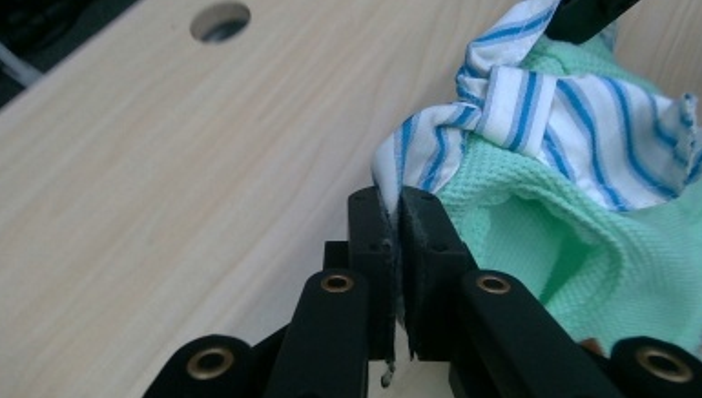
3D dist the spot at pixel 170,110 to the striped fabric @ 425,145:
22.6 centimeters
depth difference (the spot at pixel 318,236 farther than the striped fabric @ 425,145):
10.9 centimeters
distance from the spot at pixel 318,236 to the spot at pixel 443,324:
14.7 centimeters
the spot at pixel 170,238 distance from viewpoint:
22.9 centimeters
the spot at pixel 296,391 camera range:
4.9 centimeters
